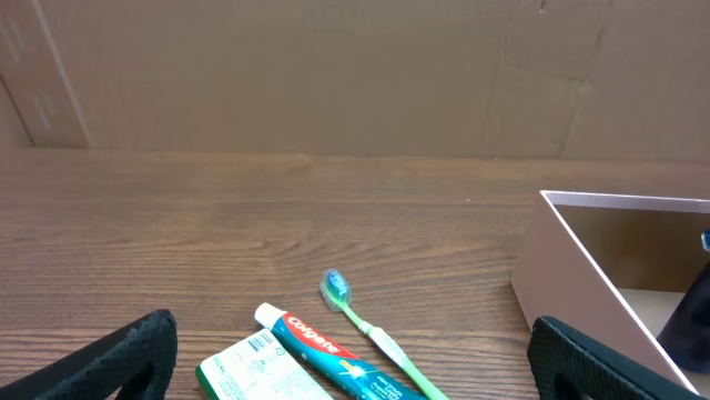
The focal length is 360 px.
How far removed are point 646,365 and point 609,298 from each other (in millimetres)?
40

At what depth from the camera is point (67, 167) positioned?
554 millimetres

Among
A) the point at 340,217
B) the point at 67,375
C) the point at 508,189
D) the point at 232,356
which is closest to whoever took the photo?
the point at 67,375

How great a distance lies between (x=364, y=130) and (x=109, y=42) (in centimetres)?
40.1

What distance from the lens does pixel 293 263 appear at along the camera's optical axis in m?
0.374

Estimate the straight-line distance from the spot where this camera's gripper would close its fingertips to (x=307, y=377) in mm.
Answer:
168

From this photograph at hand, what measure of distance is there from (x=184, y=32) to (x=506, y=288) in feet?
1.772

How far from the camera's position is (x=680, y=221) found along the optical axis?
31.0cm

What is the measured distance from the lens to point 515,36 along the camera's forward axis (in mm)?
526

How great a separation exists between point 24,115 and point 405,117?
2.030 ft

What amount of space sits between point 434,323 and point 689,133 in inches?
24.50

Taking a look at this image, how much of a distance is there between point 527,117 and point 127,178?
0.632 meters

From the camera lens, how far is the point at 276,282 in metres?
0.351

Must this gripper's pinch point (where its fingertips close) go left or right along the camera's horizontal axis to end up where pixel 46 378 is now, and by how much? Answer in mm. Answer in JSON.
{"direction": "left", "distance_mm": 51}

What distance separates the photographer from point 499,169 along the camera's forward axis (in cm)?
58.7

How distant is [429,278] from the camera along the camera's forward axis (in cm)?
36.2

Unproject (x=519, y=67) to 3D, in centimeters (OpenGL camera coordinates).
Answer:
(25.2, 20.6, -54.9)

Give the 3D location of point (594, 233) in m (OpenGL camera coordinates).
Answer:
(0.214, -0.029, -0.321)

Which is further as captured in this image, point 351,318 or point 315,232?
point 315,232

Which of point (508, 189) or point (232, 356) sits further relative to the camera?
point (508, 189)

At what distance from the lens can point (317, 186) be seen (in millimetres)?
522

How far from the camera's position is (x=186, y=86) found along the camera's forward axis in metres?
0.557

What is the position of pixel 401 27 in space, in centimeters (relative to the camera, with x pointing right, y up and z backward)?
(6.6, 25.1, -51.7)

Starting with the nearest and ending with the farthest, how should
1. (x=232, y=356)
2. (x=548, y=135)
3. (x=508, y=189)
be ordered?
(x=232, y=356)
(x=508, y=189)
(x=548, y=135)

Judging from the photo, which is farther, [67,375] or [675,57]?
[675,57]

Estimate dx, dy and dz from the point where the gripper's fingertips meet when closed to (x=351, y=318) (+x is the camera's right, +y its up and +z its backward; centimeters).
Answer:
(-0.3, -6.6, -21.4)

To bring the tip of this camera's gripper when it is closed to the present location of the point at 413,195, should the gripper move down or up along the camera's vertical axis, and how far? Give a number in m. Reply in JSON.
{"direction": "up", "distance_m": 0.043}
